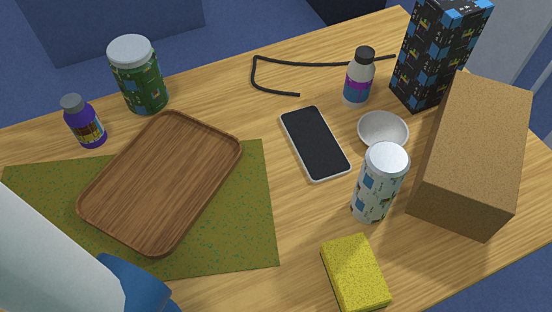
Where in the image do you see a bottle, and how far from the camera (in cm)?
(82, 121), 60.1 cm

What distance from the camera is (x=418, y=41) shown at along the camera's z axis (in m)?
0.61

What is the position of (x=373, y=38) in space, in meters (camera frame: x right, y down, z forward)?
(0.192, -0.231, 0.803)

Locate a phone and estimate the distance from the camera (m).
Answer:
(315, 144), 0.646 m

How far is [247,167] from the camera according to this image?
628mm

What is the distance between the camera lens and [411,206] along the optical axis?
56.5 cm

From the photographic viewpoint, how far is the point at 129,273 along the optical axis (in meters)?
0.36

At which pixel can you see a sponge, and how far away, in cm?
(355,274), 50.3 cm

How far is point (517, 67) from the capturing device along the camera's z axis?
1.65 metres

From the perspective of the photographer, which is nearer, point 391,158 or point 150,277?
point 150,277

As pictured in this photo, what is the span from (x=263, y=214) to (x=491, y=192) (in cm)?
29.6

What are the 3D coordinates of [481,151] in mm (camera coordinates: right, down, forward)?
(271, -6, 538)

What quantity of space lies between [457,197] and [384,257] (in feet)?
0.41

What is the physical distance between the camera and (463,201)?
0.51 m

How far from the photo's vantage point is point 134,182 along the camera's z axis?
0.61 metres

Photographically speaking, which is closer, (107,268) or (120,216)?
(107,268)

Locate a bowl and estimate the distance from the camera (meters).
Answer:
(382, 128), 0.670 meters

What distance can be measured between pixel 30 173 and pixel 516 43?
172.8 centimetres

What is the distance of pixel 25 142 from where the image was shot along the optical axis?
25.92 inches

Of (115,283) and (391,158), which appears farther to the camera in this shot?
(391,158)

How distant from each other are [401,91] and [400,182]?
0.26 m
